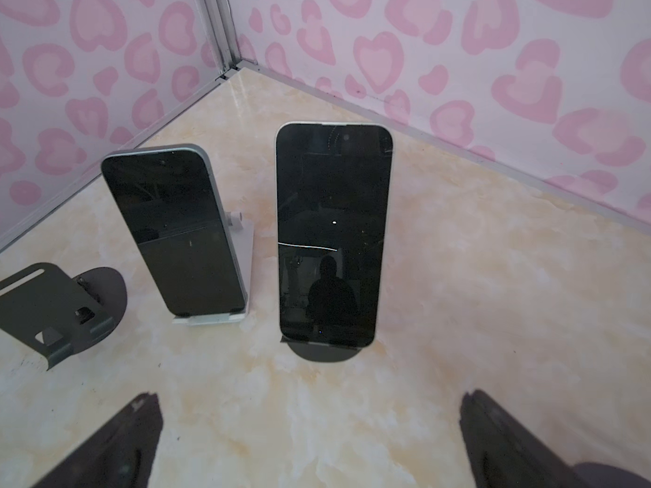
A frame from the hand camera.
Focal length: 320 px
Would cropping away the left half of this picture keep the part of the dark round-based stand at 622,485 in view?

yes

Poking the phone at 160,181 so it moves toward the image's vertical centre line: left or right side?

left

